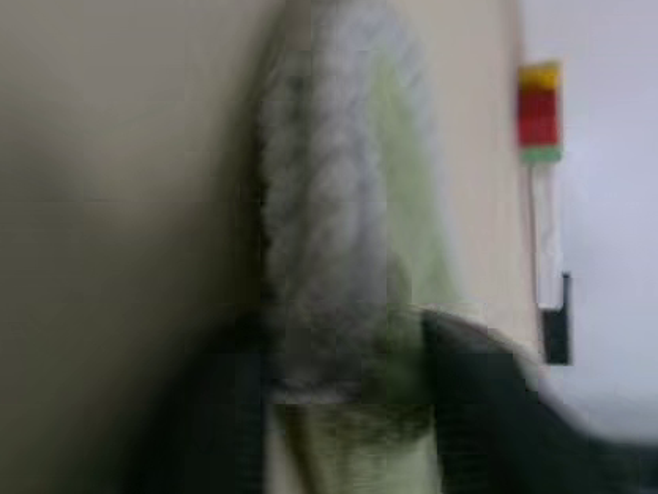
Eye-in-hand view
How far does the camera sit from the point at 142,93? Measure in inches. 3.1 inches.
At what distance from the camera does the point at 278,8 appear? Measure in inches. 4.1 inches.
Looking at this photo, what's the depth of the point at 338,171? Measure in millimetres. 84 millimetres.
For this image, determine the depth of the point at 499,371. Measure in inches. 3.0 inches.
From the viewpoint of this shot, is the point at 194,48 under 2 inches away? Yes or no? No.
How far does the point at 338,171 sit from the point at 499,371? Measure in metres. 0.033 metres.
